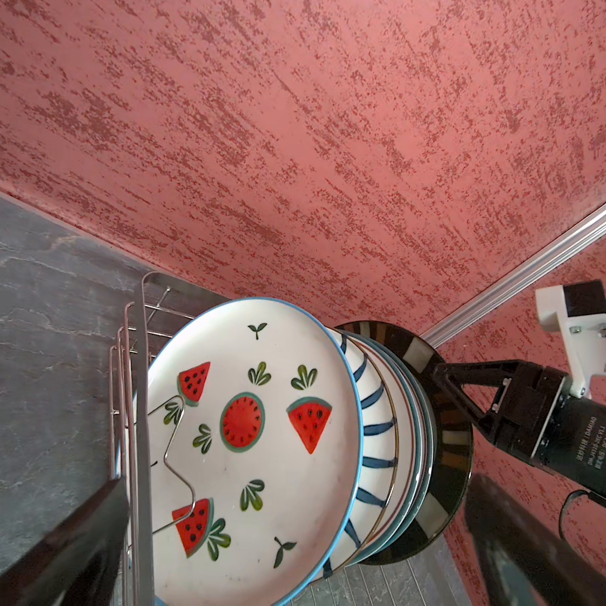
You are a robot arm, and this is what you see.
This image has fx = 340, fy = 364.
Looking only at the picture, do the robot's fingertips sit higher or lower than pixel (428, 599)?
Higher.
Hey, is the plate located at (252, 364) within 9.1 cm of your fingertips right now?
No.
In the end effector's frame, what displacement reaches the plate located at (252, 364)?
Left 3.4 cm / down 8.3 cm / forward 16.9 cm.
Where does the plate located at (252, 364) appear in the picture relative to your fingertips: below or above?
Above.
